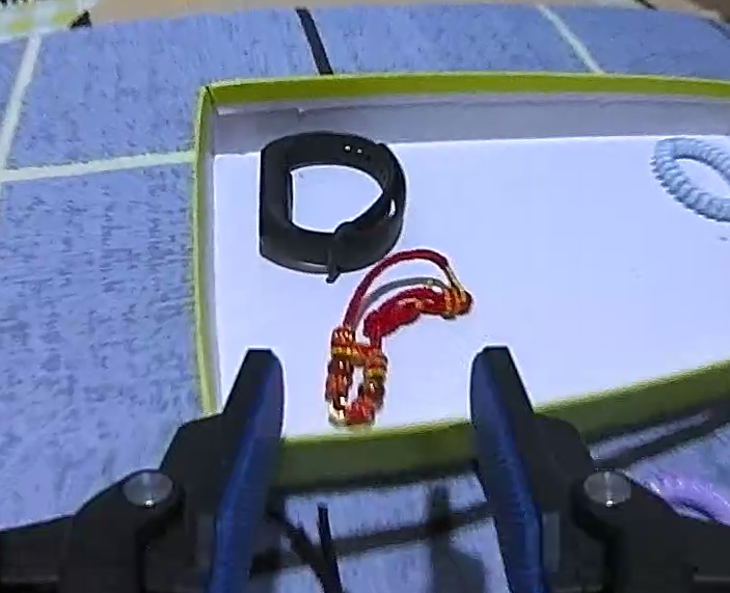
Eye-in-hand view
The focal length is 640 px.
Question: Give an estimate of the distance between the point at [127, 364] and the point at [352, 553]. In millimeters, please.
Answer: 90 mm

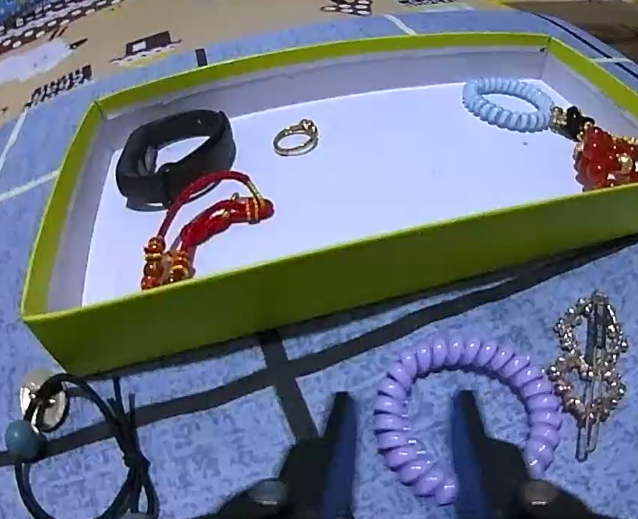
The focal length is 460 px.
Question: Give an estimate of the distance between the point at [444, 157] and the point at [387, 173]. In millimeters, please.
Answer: 30 mm

